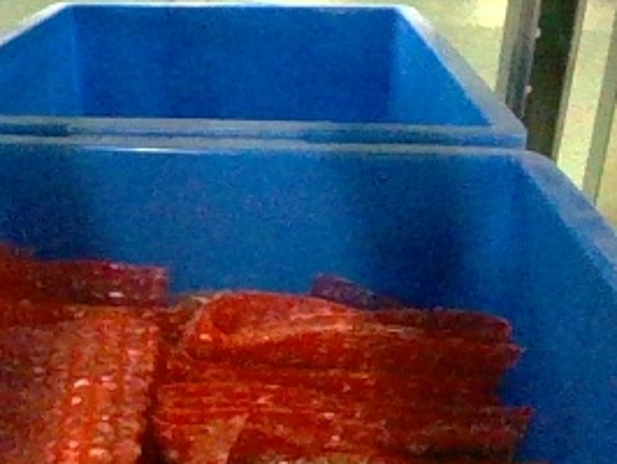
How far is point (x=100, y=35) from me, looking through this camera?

88.7 cm

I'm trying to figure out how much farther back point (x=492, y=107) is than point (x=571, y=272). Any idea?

19.8 cm

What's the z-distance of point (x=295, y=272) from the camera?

47.9 cm

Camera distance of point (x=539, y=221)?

40.5 cm

